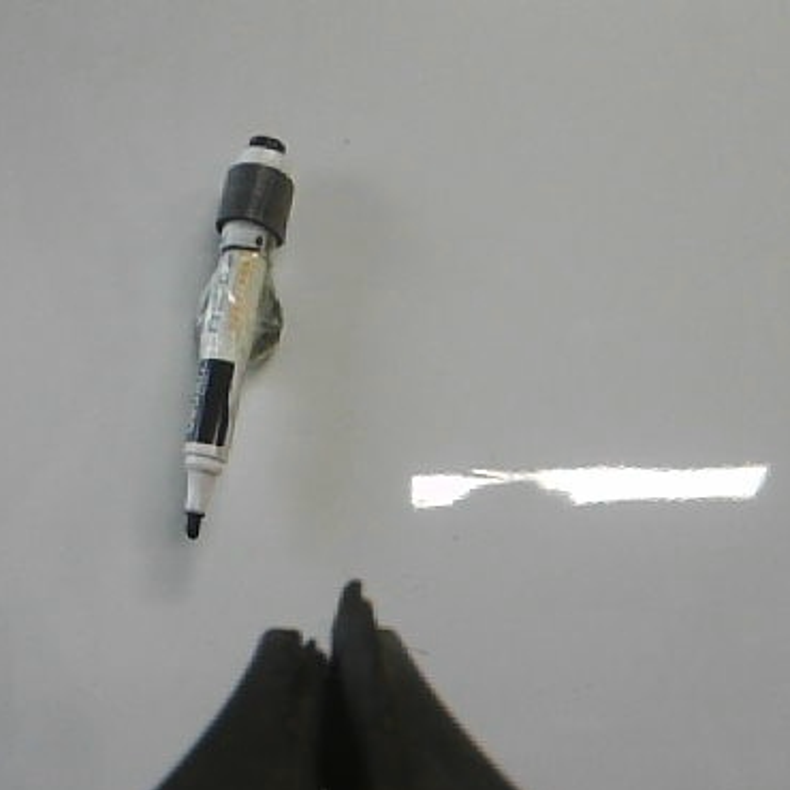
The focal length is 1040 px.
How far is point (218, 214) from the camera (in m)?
0.352
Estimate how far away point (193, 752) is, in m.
0.094
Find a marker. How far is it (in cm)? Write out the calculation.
Pixel: (240, 308)
Edge pixels: (225, 463), (257, 138)
Size in pixels = sqrt((257 - 225)^2 + (463 - 138)^2) = 327 px
Real size: about 11.1 cm
Depth = focal length * real size / size in pixels = 1040 * 11.1 / 327 = 35.3 cm
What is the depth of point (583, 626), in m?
0.360
